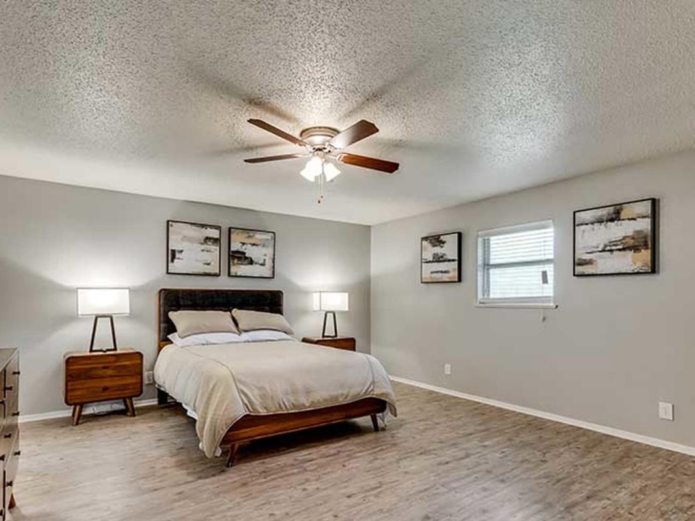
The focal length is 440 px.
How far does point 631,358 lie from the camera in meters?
3.74

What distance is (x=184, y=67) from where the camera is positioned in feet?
7.04

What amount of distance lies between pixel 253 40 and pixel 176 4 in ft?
1.14

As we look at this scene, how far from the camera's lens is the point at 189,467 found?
302cm

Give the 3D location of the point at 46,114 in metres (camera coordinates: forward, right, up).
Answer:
(2.68, -1.88, 0.92)

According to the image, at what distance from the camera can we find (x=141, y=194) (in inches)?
189

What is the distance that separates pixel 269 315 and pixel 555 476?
3383 millimetres

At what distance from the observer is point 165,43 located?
76.1 inches

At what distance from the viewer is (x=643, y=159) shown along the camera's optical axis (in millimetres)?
3656

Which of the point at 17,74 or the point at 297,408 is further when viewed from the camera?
the point at 297,408

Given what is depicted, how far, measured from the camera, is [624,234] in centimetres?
378

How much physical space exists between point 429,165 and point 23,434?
13.8ft

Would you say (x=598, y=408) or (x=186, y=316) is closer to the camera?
(x=598, y=408)

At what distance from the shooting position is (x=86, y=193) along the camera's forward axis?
448cm

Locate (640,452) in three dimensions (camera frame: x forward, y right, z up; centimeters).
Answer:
(340, 223, -146)

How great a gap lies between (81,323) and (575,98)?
4700 millimetres

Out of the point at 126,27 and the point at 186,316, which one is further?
the point at 186,316

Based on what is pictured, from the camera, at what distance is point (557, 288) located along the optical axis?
4329mm

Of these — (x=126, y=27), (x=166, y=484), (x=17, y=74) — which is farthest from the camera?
(x=166, y=484)

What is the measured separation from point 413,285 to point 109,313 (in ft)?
12.2

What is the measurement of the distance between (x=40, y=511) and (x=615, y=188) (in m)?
4.78

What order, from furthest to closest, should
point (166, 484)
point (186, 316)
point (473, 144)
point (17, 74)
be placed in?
point (186, 316) > point (473, 144) > point (166, 484) > point (17, 74)

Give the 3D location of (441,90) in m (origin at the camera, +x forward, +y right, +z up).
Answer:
(2.41, 0.51, 0.93)
